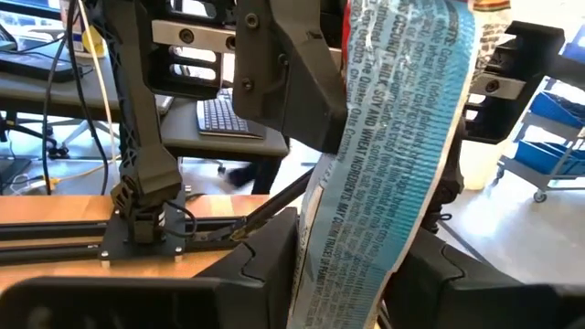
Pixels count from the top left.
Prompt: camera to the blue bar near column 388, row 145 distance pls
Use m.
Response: 0.066 meters

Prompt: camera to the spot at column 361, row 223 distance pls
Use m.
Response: 0.071 meters

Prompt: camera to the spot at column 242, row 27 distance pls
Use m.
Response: 0.120 meters

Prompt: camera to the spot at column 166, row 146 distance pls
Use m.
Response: 0.738 meters

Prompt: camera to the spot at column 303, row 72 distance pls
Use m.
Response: 0.086 meters

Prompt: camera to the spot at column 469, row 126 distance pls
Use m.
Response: 0.172 meters

